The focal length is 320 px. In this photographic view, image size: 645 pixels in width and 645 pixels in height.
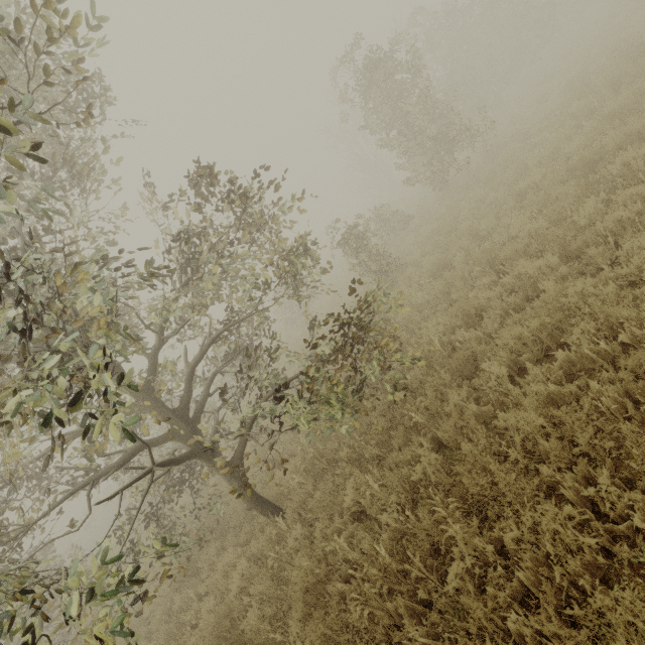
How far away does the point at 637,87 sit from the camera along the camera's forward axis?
752cm

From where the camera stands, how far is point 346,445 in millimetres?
6156

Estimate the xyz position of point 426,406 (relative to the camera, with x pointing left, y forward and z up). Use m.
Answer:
(-1.78, 5.51, -1.44)

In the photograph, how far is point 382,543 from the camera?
4.22 meters

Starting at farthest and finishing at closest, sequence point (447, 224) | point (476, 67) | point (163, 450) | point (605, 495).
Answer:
point (476, 67) → point (163, 450) → point (447, 224) → point (605, 495)

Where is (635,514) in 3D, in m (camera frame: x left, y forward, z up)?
(-2.58, 2.66, -1.58)

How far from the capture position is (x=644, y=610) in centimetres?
207

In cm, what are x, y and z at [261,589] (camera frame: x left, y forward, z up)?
(94, 498, -412)

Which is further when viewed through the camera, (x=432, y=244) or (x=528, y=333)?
(x=432, y=244)

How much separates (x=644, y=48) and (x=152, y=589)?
1973 cm

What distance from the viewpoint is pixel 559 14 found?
67.0 feet

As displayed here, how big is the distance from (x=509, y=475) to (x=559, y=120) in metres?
13.0

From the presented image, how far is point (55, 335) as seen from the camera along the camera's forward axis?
2504 mm

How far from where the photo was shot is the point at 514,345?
15.3ft

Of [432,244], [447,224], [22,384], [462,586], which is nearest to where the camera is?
[22,384]

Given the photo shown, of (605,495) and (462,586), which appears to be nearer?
(605,495)

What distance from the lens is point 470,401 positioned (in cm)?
490

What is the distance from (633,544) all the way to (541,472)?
803 mm

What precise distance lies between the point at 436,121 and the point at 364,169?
20997 mm

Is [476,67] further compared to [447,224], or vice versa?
[476,67]

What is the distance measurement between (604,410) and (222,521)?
8.56 metres

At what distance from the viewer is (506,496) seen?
3473 millimetres

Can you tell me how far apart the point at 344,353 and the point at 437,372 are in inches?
65.0
